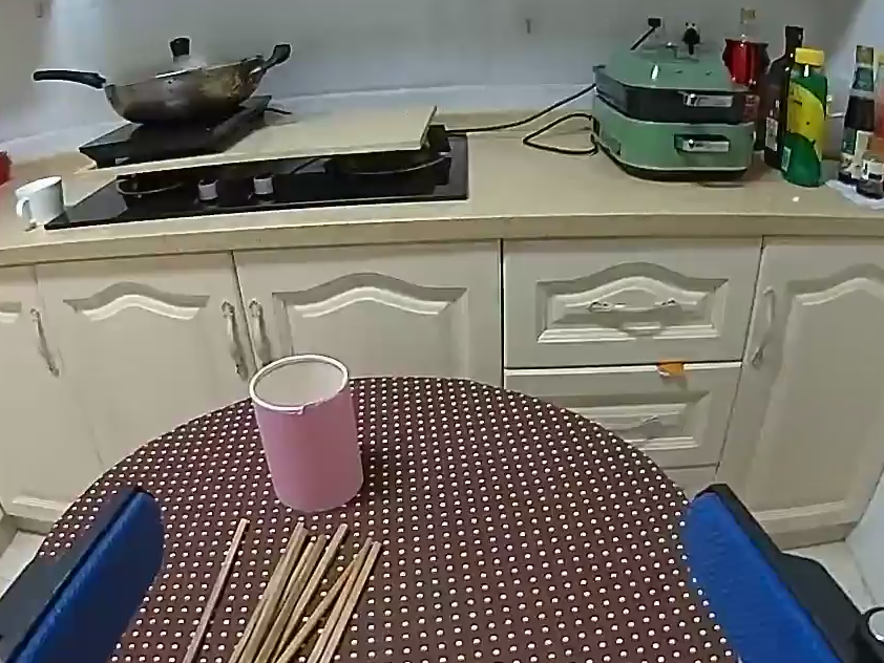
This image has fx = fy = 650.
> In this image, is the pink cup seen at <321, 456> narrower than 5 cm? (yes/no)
No.
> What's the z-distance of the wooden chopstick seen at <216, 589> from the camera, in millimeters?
That's 431 mm.
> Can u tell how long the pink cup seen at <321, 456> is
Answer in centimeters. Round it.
close to 13 cm
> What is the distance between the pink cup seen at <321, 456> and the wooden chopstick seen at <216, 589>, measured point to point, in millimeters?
Roughly 132 mm.
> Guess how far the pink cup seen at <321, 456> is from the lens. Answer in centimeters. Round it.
It's roughly 49 cm from the lens.
